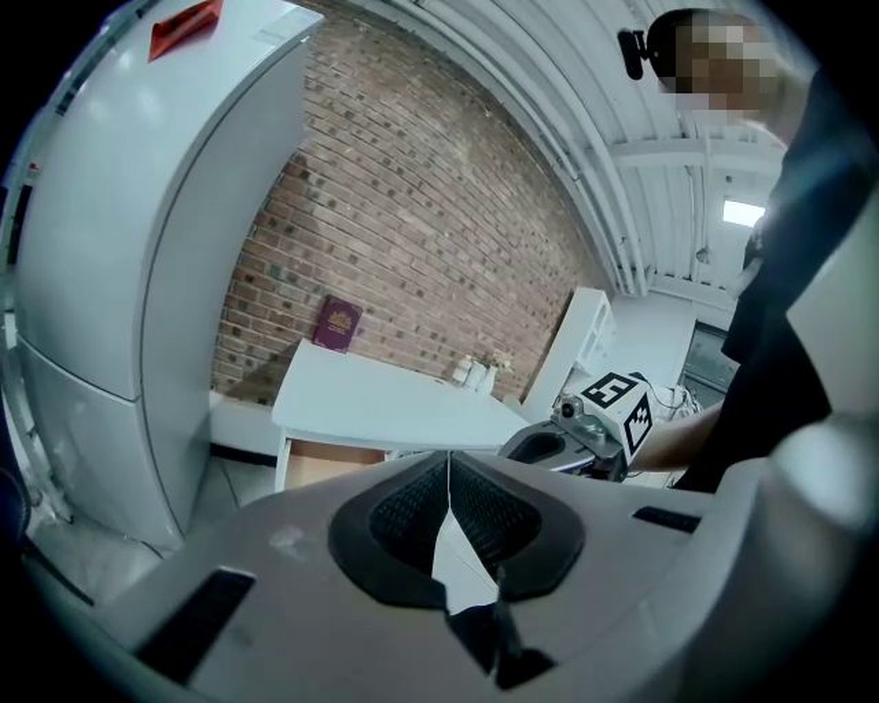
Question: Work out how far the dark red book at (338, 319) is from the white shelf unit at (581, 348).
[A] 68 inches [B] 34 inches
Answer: A

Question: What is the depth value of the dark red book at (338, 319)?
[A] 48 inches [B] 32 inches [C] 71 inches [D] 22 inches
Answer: B

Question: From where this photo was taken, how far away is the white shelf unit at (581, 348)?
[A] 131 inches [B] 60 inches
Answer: B

